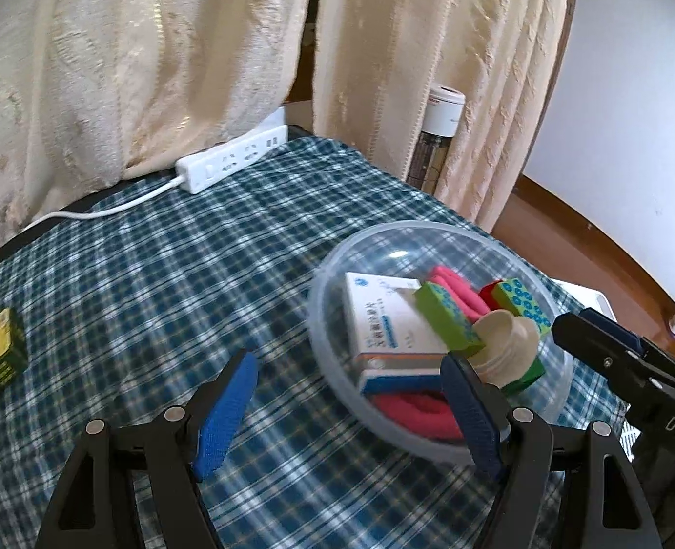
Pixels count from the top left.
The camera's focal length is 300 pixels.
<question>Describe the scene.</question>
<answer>A clear round bowl holding a white medicine box, colourful blocks and other small items sits on a cloth-covered table. Black gripper fingers with blue pads reach in from the bottom, and another black mechanical part is at the right. Behind the table are cream curtains, a white power strip and a pale wall above a brown floor.</answer>
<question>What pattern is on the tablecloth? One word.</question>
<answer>Plaid</answer>
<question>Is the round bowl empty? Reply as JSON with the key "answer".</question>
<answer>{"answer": "no"}</answer>
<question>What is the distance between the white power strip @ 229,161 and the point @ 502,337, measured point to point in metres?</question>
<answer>0.381</answer>
